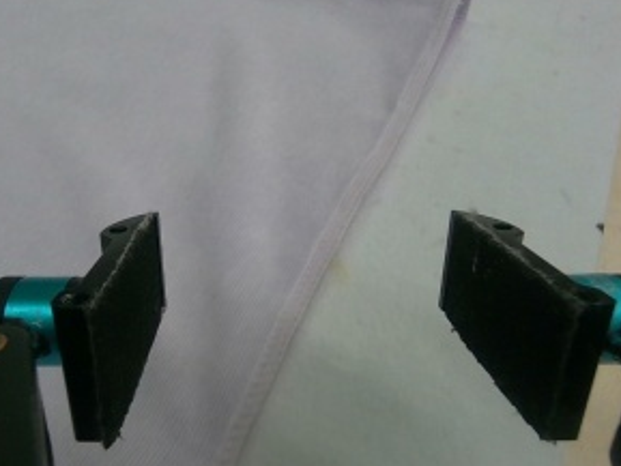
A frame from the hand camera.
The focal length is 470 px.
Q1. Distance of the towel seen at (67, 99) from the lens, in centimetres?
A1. roughly 21.8 centimetres

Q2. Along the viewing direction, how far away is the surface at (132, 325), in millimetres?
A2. roughly 82 millimetres

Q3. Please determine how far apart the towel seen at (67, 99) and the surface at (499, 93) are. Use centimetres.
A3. roughly 20.3 centimetres

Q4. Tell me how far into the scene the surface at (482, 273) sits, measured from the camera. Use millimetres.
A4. roughly 92 millimetres

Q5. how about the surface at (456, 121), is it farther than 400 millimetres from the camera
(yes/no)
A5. no

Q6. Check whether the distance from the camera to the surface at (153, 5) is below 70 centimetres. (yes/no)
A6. yes

